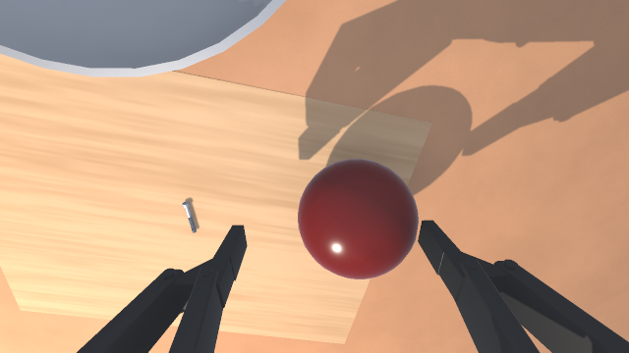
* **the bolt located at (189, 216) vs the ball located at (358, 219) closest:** The ball.
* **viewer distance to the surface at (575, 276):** 0.214 meters.
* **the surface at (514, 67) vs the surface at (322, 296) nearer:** The surface at (514, 67).
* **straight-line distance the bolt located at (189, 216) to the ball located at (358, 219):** 0.127 meters.
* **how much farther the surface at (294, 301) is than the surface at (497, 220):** 0.034 meters.
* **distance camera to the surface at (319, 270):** 0.206 meters.
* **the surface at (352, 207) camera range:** 0.112 meters.
